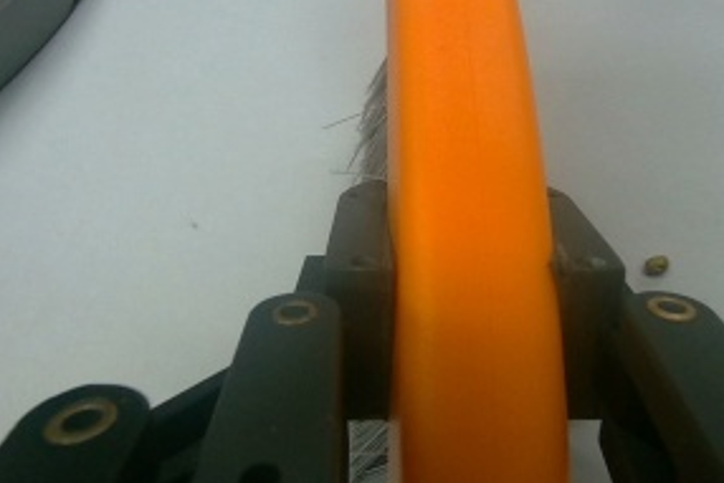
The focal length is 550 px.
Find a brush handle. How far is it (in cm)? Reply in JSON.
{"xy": [479, 403], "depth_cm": 6.7}
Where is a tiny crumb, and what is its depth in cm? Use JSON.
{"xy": [656, 264], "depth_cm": 12.2}
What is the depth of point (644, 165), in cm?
13.3
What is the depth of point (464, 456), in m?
0.07
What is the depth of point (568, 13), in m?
0.15
